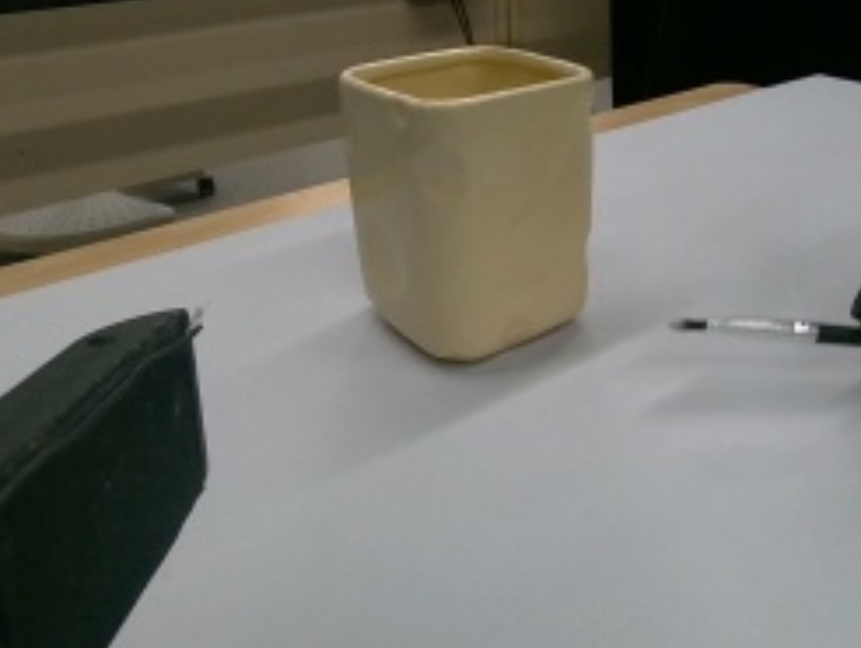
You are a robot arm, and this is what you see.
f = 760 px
Would the cup make it through a 46mm-wide passage? Format: JSON
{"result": false}
Sanity check: how long is the cup really? (in millimetres) No need to be exact. Format: JSON
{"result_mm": 137}
